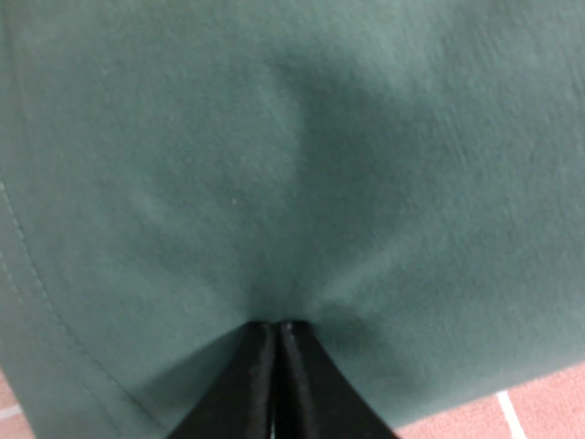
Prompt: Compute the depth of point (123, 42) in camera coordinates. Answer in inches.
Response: Somewhere near 3.8 inches.

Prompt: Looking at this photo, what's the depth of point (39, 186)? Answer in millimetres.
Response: 107 millimetres from the camera.

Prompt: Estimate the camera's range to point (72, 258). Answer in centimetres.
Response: It's roughly 11.0 centimetres from the lens.

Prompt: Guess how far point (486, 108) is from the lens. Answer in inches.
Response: The camera is 3.8 inches from point (486, 108).

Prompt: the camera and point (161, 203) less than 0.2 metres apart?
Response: yes

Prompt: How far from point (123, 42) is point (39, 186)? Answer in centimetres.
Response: 3.3 centimetres

